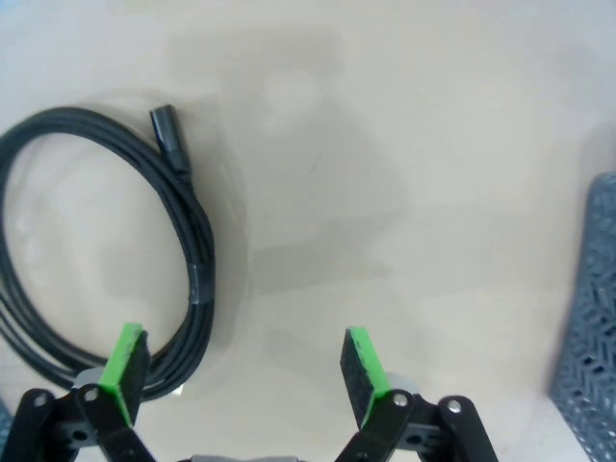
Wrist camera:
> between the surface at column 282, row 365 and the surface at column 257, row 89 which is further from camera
surface at column 282, row 365
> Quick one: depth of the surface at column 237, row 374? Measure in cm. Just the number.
19.7
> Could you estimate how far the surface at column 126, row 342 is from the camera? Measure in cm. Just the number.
11.4
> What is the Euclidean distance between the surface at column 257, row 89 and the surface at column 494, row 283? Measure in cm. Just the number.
17.0
